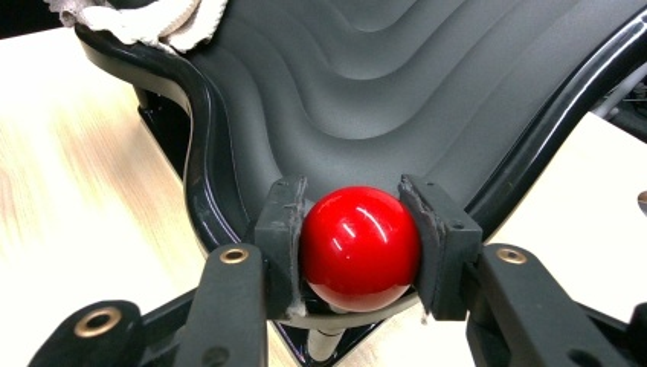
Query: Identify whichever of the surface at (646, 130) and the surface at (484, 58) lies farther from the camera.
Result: the surface at (646, 130)
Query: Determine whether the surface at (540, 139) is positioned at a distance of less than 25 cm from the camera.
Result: yes
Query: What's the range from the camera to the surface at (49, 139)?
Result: 28.2 cm
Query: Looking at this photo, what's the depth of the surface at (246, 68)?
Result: 18.8 cm
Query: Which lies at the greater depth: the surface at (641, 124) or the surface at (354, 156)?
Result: the surface at (641, 124)
